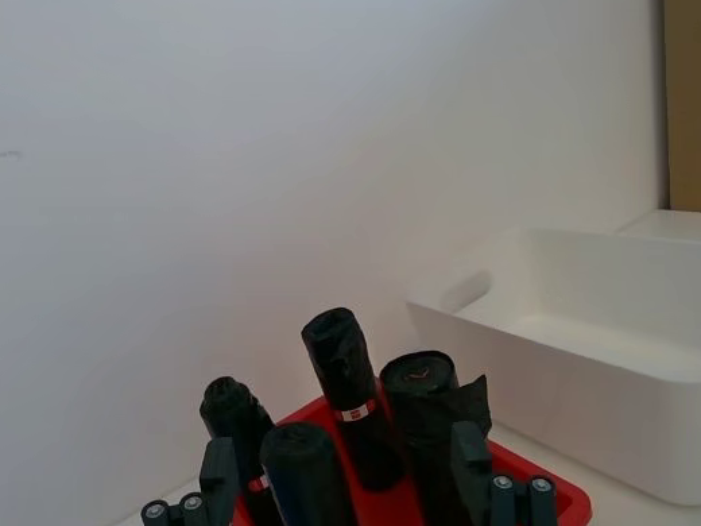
distance camera the white box seen at column 591, row 362
1: 0.21 metres
2: 0.36 metres
2

what is distance of point column 577, row 482 to the camera
1: 0.89 metres
2: 0.41 metres
3: 0.60 metres
2

How far from the camera would you say point column 514, row 417 is?
1: 0.76 metres
2: 0.46 metres
3: 0.28 metres
4: 0.17 metres
2

Depth estimate for point column 378, row 503, please.
1: 0.44 metres
2: 1.45 metres
3: 0.80 metres
4: 2.63 metres
1

Estimate the true distance between point column 206, row 61 and point column 577, row 482.
1: 0.26 metres
2: 0.14 metres
3: 0.47 metres
3

